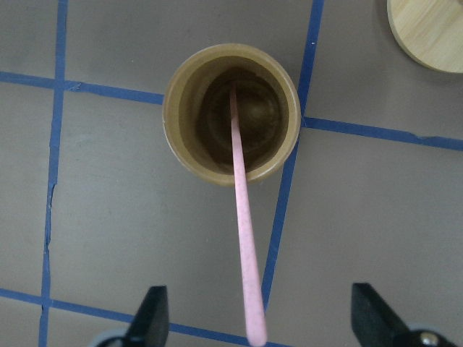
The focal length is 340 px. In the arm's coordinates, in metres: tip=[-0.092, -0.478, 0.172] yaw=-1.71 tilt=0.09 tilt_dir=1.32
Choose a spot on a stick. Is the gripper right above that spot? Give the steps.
Stick: at (244, 238)
Spot straight below the gripper: (257, 294)
Gap right in the picture ≈ -0.006 m
Gap up in the picture ≈ 0.025 m
Picture right, in the arm's axes = (cos(yaw), sin(yaw)) = (cos(-1.71), sin(-1.71)) = (-0.139, -0.990)
Picture up, in the arm's axes = (-sin(yaw), cos(yaw)) = (0.990, -0.139)
Move = gap right × picture right + gap up × picture up = -0.006 × (-0.139, -0.990) + 0.025 × (0.990, -0.139) = (0.026, 0.002) m
Target = tip + move = (-0.092, -0.478) + (0.026, 0.002) = (-0.066, -0.476) m
Length of the move = √(0.026² + 0.002²) = 0.026 m
Lined up (within 0.02 m)? 0.026 ≥ 0.02, so no
